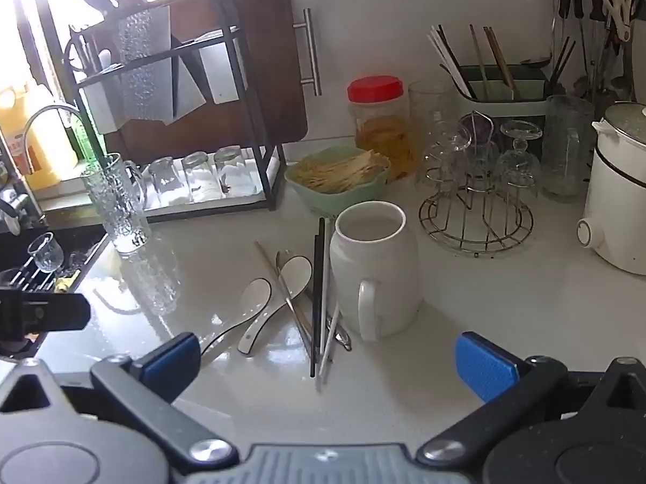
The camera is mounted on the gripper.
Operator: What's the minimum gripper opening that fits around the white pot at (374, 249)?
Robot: about 3.2 inches
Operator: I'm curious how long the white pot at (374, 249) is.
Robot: about 5.5 inches
